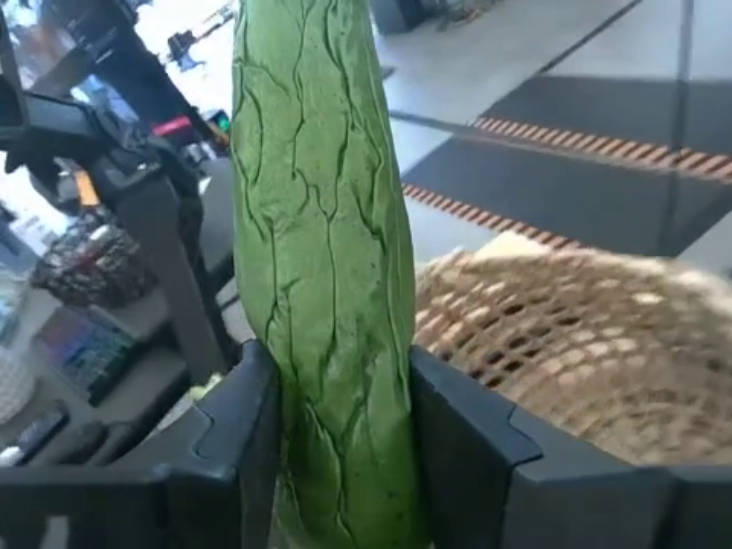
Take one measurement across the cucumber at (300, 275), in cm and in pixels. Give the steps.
Real size ≈ 3.6 cm
Edge pixels: (238, 278), (413, 270)
Apparent size = sqrt((413 - 238)^2 + (278 - 270)^2) = 175 px
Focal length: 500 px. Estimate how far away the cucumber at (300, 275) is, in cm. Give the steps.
Distance from the camera = focal length * real size / apparent size = 500 * 3.6 / 175 = 10.3 cm
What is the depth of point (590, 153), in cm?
195.6
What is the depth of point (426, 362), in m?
0.094
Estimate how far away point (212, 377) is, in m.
0.465
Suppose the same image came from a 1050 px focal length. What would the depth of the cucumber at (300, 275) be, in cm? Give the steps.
Distance from the camera = focal length * real size / apparent size = 1050 * 3.6 / 175 = 21.6 cm
